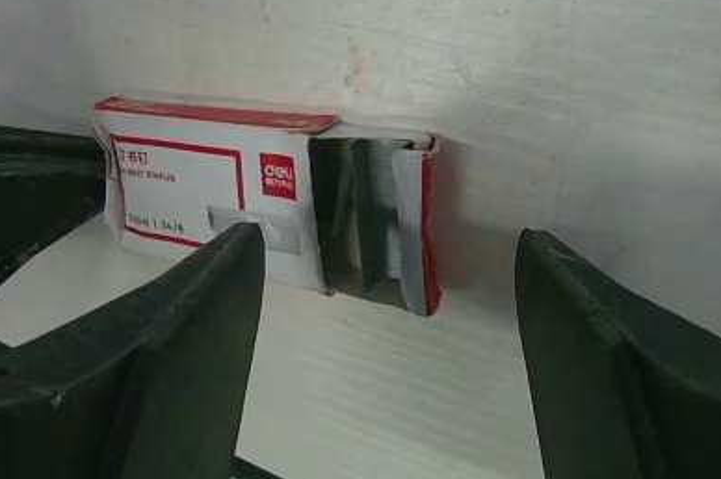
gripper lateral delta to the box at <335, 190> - Left 1.2 centimetres
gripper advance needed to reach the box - 1.4 centimetres
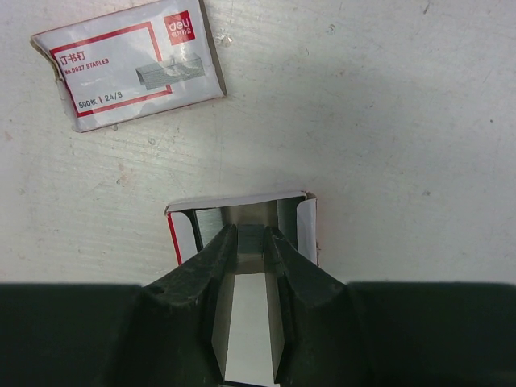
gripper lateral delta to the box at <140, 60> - Left 4.2 centimetres
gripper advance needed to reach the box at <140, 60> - 3.5 centimetres
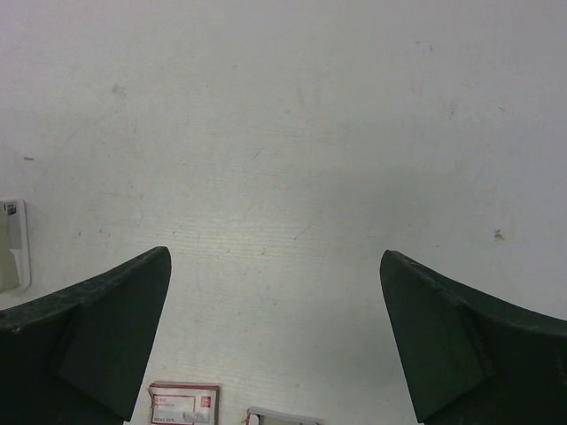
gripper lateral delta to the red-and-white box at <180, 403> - Left 9.4 centimetres
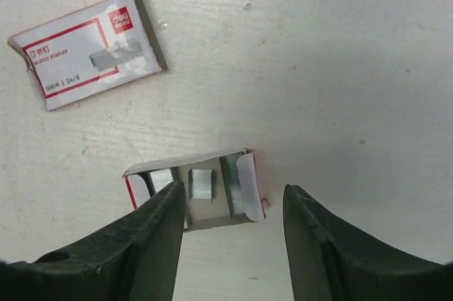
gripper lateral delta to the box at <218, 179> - Left 0.9 centimetres
